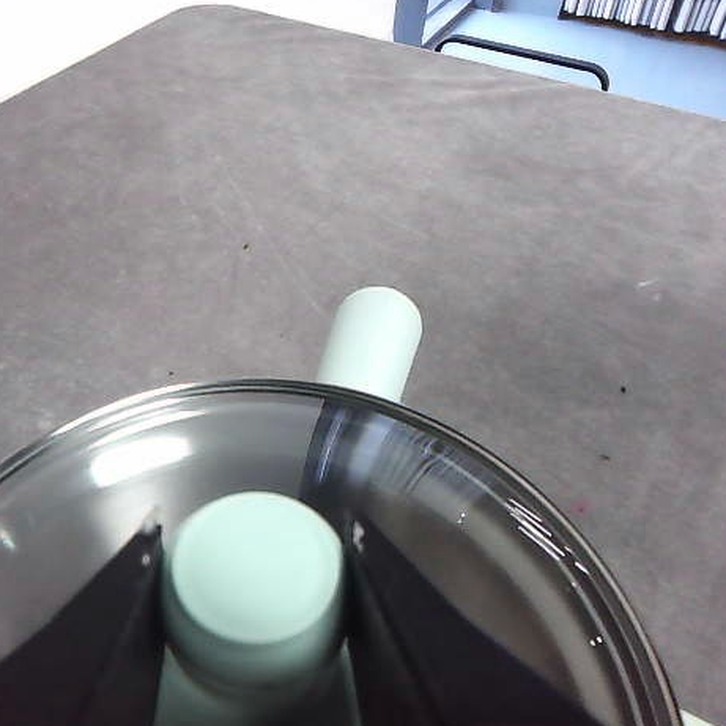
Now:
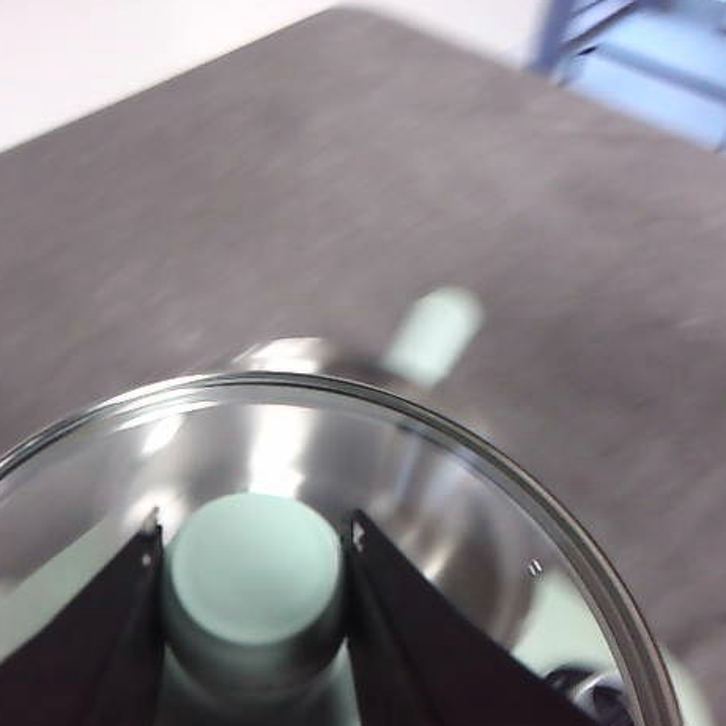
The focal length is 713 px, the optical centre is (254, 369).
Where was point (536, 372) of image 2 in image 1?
[490, 375]
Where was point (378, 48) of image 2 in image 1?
[234, 42]
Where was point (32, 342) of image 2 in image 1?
out of view
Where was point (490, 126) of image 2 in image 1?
[373, 105]
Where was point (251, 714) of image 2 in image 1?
moved
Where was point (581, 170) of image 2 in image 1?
[483, 136]
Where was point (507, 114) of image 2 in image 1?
[389, 90]
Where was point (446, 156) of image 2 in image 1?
[332, 144]
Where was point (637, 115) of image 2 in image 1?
[526, 71]
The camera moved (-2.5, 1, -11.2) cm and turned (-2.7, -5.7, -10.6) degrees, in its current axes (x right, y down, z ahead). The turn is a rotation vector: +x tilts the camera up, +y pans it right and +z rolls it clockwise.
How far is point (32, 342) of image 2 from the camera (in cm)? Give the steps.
Match in image 1: out of view, so can't triangulate
Estimated depth ≈ 48.8 cm
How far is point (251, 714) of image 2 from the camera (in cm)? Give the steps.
Match in image 1: it moved, so can't triangulate
Estimated depth ≈ 11.0 cm
